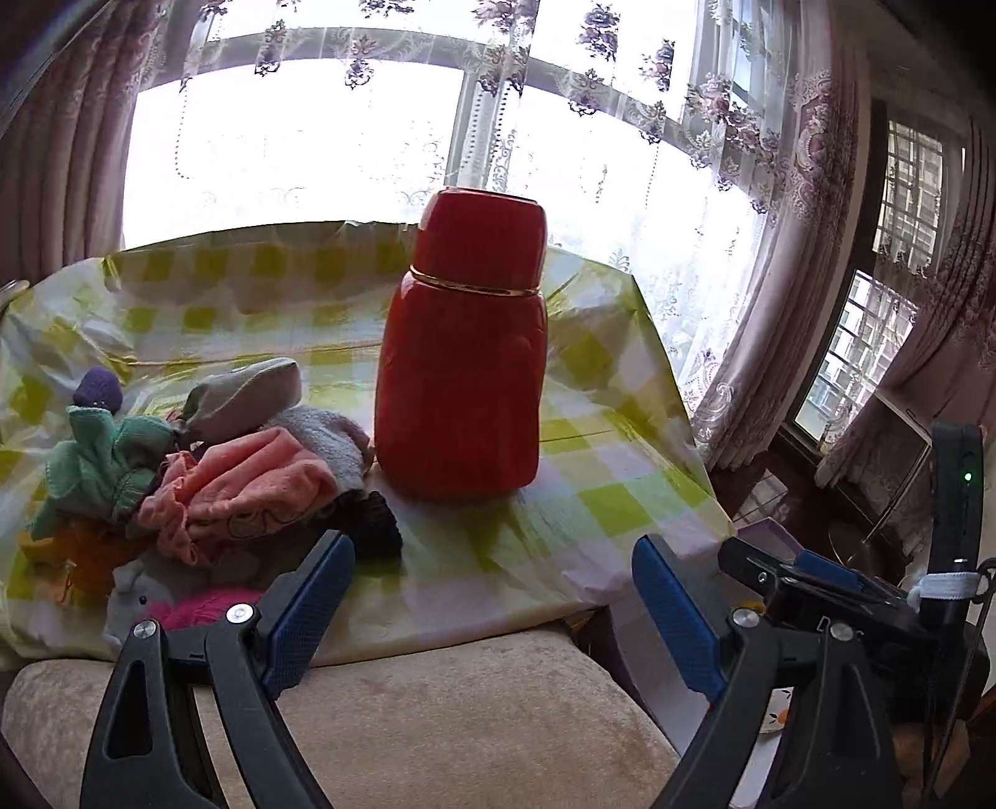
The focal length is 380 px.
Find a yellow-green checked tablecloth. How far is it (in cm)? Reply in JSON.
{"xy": [623, 496], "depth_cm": 34.5}
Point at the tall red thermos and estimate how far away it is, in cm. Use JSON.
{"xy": [463, 354], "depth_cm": 23.5}
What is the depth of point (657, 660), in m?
0.25
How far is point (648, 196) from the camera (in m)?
0.77
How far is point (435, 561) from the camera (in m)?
0.26
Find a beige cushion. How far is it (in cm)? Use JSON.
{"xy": [435, 715], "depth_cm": 14.1}
